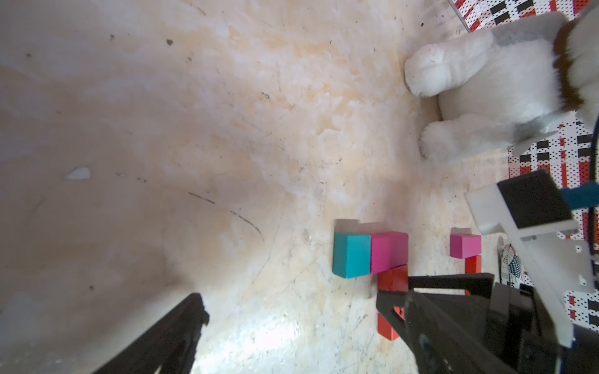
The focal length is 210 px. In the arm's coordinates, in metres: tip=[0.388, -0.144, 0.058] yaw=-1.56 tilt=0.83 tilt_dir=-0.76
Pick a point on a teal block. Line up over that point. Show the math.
Teal block: at (352, 244)
Spot straight below the gripper: (258, 277)
Error right in the image ≈ 0.071 m
Error up in the image ≈ 0.013 m
Image right, in the arm's axes = (cos(yaw), sin(yaw)) = (cos(-1.56), sin(-1.56)) = (0.011, -1.000)
Image up, in the arm's axes = (-sin(yaw), cos(yaw)) = (1.000, 0.011)
Move = error right × image right + error up × image up = 0.071 × (0.011, -1.000) + 0.013 × (1.000, 0.011) = (0.014, -0.071) m
Goal = tip + move = (0.388, -0.144) + (0.014, -0.071) = (0.402, -0.215) m
Length of the move = √(0.014² + (-0.071)²) = 0.072 m
Lined up before the move (within 0.02 m)? 0.072 ≥ 0.02, so no
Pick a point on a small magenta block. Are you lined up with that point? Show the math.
Small magenta block: at (465, 244)
Spot straight below the gripper: (258, 277)
Error right in the image ≈ 0.312 m
Error up in the image ≈ -0.013 m (measured in the arm's xy plane; from this camera angle, the point appears above the landing spot)
Image right, in the arm's axes = (cos(yaw), sin(yaw)) = (cos(-1.56), sin(-1.56)) = (0.011, -1.000)
Image up, in the arm's axes = (-sin(yaw), cos(yaw)) = (1.000, 0.011)
Move = error right × image right + error up × image up = 0.312 × (0.011, -1.000) + (-0.013) × (1.000, 0.011) = (-0.010, -0.312) m
Goal = tip + move = (0.388, -0.144) + (-0.010, -0.312) = (0.378, -0.456) m
Length of the move = √((-0.010)² + (-0.312)²) = 0.312 m
Lined up (within 0.02 m)? 0.312 ≥ 0.02, so no
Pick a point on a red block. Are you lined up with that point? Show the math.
Red block: at (473, 261)
Spot straight below the gripper: (258, 277)
Error right in the image ≈ 0.365 m
Error up in the image ≈ -0.045 m (measured in the arm's xy plane; from this camera angle, the point appears above the landing spot)
Image right, in the arm's axes = (cos(yaw), sin(yaw)) = (cos(-1.56), sin(-1.56)) = (0.011, -1.000)
Image up, in the arm's axes = (-sin(yaw), cos(yaw)) = (1.000, 0.011)
Move = error right × image right + error up × image up = 0.365 × (0.011, -1.000) + (-0.045) × (1.000, 0.011) = (-0.041, -0.365) m
Goal = tip + move = (0.388, -0.144) + (-0.041, -0.365) = (0.347, -0.509) m
Length of the move = √((-0.041)² + (-0.365)²) = 0.367 m
Lined up (within 0.02 m)? 0.367 ≥ 0.02, so no
